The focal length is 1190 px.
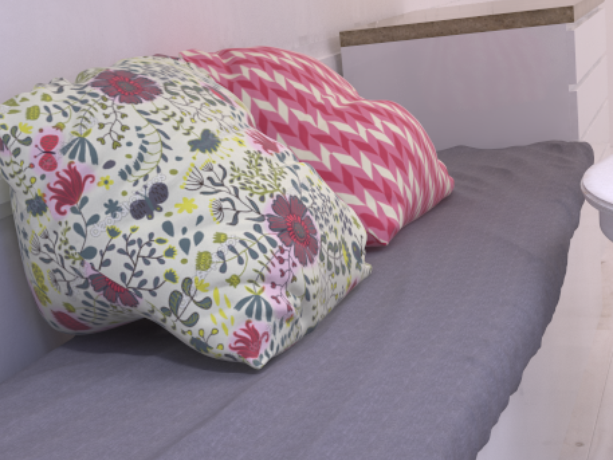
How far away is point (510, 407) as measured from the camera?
191 cm

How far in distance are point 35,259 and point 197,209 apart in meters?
0.26

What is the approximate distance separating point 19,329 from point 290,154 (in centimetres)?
53

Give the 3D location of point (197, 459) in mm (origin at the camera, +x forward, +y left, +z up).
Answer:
(1342, 123, -262)

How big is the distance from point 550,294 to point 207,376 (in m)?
0.65

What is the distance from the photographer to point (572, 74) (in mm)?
3415

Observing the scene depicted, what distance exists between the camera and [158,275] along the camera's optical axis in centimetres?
166

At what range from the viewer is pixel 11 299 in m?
1.89

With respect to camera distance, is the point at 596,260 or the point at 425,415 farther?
the point at 596,260

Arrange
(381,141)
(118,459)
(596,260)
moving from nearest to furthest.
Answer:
(118,459)
(381,141)
(596,260)

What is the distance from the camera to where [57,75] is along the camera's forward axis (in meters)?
2.06

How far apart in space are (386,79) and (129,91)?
1834 mm

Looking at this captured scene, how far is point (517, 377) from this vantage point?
68.1 inches

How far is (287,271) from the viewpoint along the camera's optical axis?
1.71m

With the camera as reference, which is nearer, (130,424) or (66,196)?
(130,424)

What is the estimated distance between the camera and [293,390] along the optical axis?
1554 mm

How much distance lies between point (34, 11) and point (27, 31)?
4 cm

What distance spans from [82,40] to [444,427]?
1.10 metres

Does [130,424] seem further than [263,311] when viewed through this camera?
No

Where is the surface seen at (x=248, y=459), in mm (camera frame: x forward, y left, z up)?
(1350, 65, -262)

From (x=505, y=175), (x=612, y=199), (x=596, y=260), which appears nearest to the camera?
(x=612, y=199)

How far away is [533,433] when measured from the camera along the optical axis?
214 centimetres

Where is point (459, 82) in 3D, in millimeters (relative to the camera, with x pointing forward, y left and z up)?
(3510, -430, 418)
